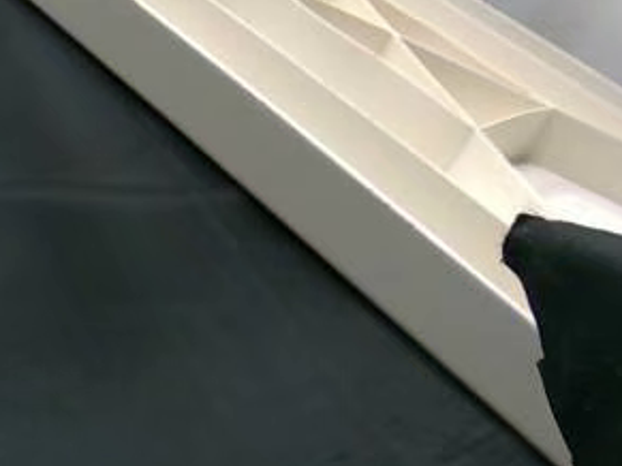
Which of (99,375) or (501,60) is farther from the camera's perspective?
(501,60)

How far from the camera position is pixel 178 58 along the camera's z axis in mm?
339

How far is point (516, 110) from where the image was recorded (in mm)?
490

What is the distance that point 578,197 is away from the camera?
0.47 metres

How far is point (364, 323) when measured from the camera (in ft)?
0.96

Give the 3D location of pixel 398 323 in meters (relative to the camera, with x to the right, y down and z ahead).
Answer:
(0.029, 0.030, 0.300)

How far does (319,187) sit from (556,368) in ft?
0.70

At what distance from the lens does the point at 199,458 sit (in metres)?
0.21

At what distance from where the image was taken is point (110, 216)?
10.75 inches

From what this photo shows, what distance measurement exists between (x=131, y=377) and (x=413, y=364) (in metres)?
0.10

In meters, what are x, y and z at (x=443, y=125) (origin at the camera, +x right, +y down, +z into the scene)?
(0.060, -0.050, 0.405)

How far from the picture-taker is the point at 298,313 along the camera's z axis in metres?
0.28

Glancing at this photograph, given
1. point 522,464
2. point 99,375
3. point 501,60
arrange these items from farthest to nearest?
point 501,60, point 522,464, point 99,375

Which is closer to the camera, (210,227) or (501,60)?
(210,227)

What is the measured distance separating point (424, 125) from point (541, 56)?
222 millimetres

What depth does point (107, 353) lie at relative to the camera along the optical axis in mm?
224

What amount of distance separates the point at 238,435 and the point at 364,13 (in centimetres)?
33.0

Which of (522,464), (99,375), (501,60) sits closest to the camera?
(99,375)

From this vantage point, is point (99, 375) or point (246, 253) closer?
point (99, 375)

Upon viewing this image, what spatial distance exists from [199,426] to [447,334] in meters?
0.10

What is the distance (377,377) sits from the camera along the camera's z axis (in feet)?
0.89

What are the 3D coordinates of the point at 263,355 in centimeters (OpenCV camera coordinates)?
(-1.4, 3.5, 25.5)

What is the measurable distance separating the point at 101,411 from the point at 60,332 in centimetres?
2.7
